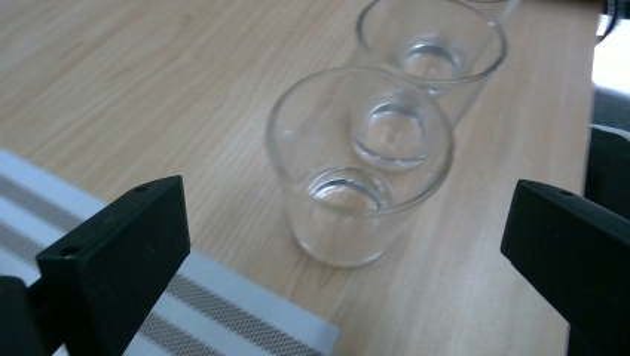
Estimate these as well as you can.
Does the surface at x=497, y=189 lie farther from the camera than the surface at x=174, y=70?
no

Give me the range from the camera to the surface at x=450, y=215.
approx. 20.1 centimetres

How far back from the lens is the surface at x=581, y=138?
approx. 23.2 centimetres

